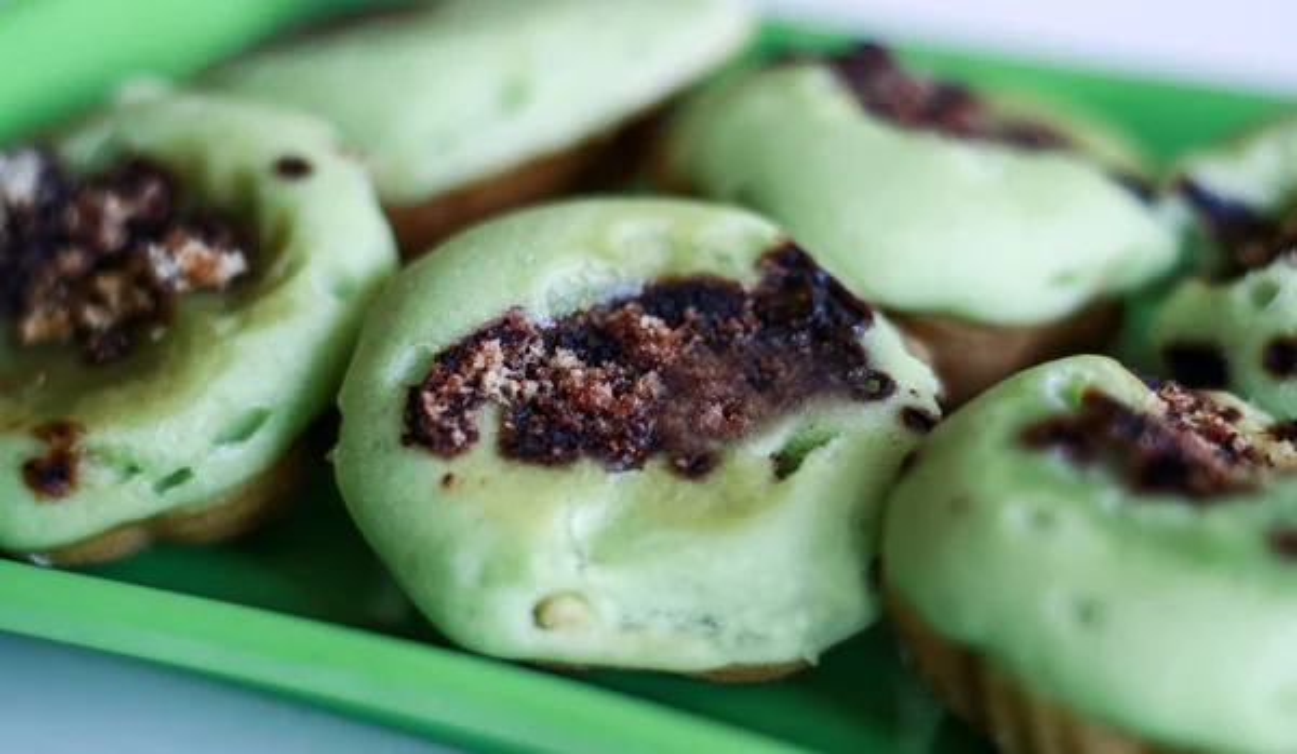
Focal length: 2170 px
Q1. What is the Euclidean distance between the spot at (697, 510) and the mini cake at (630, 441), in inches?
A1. Approximately 0.4in

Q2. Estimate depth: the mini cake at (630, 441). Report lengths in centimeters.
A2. Approximately 19.5cm

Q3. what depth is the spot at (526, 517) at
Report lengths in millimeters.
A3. Approximately 189mm

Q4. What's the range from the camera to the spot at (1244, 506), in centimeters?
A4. Approximately 17.3cm

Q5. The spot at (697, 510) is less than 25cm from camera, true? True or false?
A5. True

